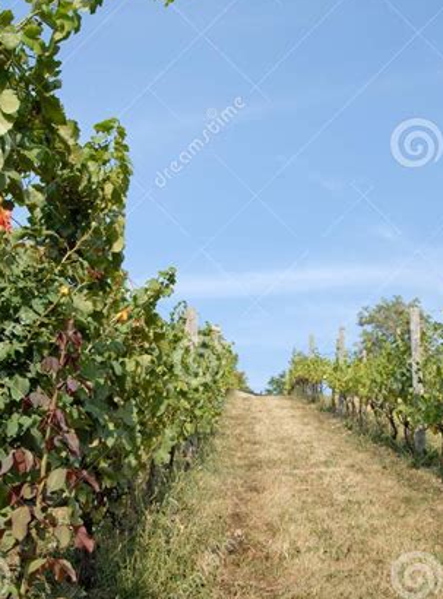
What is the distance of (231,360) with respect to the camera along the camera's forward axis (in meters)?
22.0

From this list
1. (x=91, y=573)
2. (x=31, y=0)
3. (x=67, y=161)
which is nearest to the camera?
(x=31, y=0)

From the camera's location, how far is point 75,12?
3.29m

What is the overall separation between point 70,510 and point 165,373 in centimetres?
333

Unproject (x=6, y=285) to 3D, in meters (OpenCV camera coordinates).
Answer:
(-0.76, -0.05, 2.75)

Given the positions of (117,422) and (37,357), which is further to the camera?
(117,422)

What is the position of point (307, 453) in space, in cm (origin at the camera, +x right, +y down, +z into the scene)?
(130, 231, 1170)

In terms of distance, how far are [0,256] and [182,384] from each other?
4490 millimetres

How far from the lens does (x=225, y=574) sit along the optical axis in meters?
5.39

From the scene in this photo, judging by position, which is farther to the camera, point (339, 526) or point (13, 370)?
point (339, 526)

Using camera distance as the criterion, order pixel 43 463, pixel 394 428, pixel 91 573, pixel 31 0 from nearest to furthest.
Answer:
pixel 43 463 < pixel 31 0 < pixel 91 573 < pixel 394 428

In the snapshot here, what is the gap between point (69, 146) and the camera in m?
3.96

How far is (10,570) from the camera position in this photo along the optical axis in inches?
112

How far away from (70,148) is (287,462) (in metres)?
7.66

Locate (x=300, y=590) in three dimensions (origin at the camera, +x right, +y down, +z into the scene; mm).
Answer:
(507, 1871, 5033)

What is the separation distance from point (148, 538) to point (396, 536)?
2234mm

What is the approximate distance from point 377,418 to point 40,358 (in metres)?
12.5

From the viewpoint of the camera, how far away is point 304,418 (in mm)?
19333

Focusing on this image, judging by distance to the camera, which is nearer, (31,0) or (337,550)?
(31,0)

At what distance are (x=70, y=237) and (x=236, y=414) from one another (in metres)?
16.4

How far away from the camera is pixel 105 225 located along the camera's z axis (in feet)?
15.4

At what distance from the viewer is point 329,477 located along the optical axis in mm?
9345

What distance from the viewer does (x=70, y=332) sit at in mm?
2840
